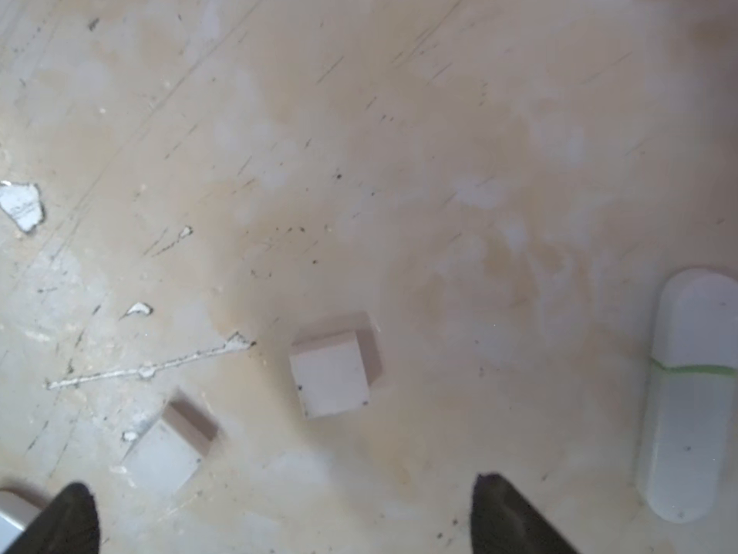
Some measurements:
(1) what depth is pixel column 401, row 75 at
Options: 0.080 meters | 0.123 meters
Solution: 0.123 meters
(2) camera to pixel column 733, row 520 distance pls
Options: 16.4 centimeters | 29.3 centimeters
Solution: 16.4 centimeters
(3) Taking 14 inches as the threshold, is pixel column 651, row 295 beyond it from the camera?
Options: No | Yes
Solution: No
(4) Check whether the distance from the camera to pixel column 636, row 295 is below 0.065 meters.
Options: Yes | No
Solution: No
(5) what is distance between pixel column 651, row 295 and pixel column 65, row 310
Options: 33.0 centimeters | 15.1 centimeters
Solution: 15.1 centimeters
